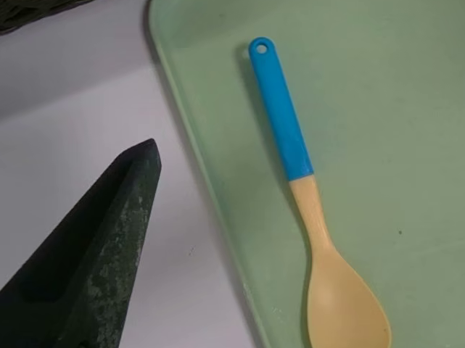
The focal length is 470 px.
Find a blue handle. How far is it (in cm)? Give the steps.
Pixel: (266, 65)
Edges: (258, 37), (300, 177)
Span in the image = sqrt((300 - 258)**2 + (177 - 37)**2) = 146 px
Real span ~ 7.8 cm
Distance = focal length * real span / span in the image = 470 * 7.8 / 146 = 25.1 cm
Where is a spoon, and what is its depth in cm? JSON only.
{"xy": [347, 319], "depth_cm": 24.2}
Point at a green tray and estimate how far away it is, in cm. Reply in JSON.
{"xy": [450, 61], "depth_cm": 27.1}
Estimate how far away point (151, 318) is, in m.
0.249
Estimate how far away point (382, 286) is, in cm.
25.2
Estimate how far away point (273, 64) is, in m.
0.247
